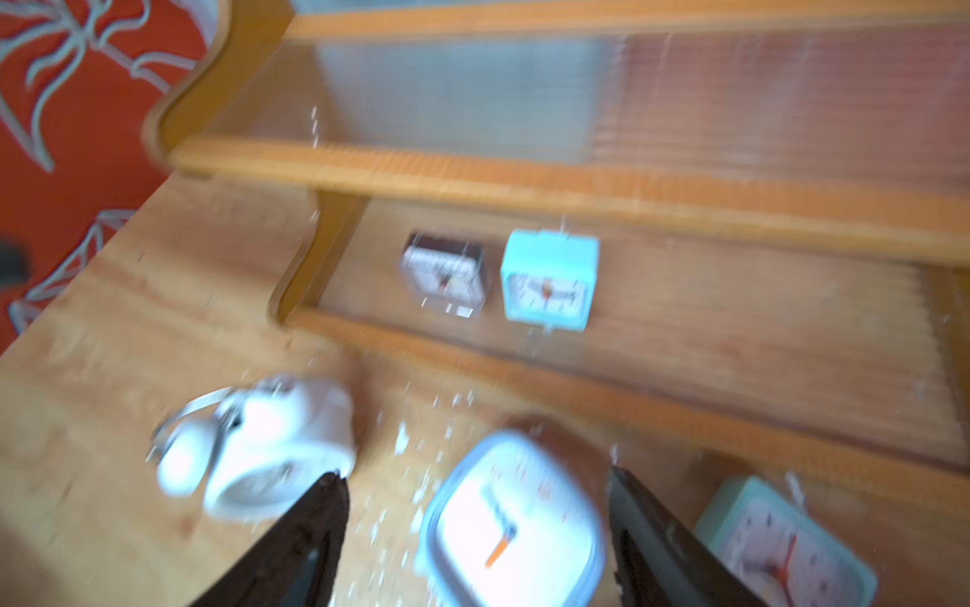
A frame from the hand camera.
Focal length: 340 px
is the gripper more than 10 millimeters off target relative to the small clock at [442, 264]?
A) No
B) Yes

B) Yes

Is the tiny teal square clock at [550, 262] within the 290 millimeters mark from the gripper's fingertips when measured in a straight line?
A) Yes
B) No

A) Yes

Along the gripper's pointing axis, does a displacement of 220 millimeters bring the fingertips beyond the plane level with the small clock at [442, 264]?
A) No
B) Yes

B) Yes

